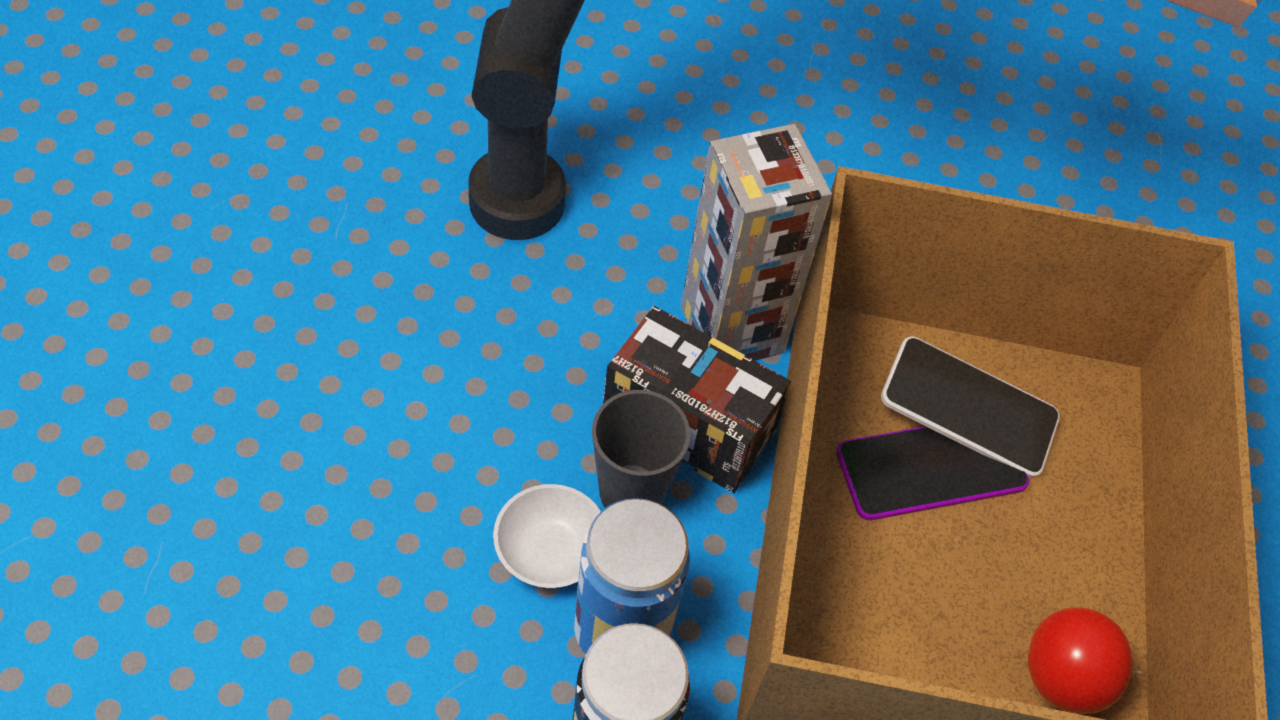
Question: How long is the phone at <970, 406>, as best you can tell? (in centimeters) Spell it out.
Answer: fourteen centimetres

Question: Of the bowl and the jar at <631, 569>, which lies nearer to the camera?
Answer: the jar

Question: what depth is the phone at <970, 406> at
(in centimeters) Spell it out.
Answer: one hundred twelve centimetres

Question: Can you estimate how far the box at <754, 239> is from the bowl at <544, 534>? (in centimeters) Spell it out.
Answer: twenty-seven centimetres

